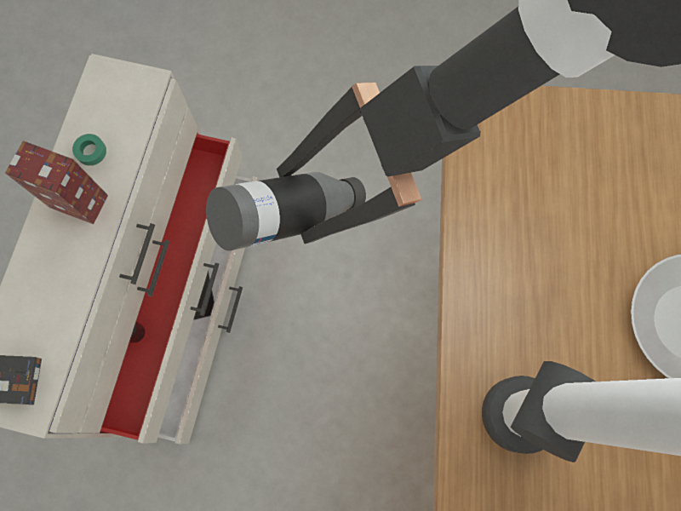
Query: Depth-wise, which is further back, the point at (x=675, y=323) or the bottle near (x=277, y=207)?
[1] the bottle near (x=277, y=207) [2] the point at (x=675, y=323)
Result: 2
Query: Camera-wise, the point at (x=413, y=188) or the point at (x=408, y=349), which is closer?
[1] the point at (x=413, y=188) [2] the point at (x=408, y=349)
Result: 1
Query: Determine whether the point at (x=340, y=503) is positioned at a distance of less than 0.7 meters from the camera.
[1] No [2] Yes
Result: 1
Query: Can you tell how far the point at (x=194, y=20) is from the camera?
[1] 3.9 meters [2] 7.6 meters [3] 2.0 meters
Result: 3
Query: The point at (x=632, y=433) further away than the point at (x=85, y=478)?
[1] Yes [2] No
Result: 2
